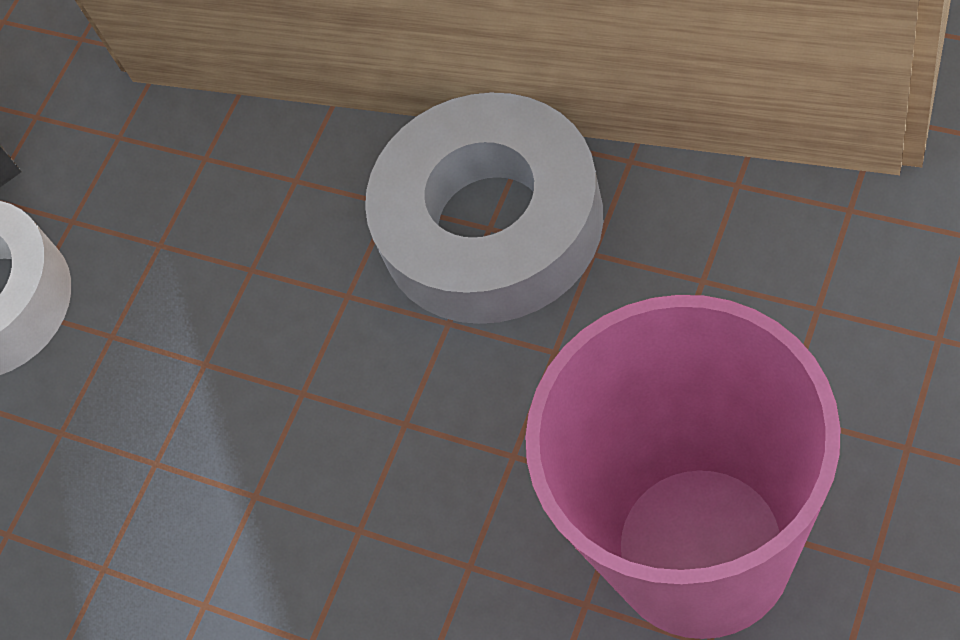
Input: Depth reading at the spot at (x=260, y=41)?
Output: around 453 millimetres
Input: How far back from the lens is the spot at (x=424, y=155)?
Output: around 436 millimetres
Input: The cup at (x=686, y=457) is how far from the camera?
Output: around 387 millimetres
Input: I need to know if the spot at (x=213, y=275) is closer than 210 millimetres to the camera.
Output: nope
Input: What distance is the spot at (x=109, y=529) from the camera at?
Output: around 421 millimetres
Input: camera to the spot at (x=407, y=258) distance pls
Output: around 421 millimetres
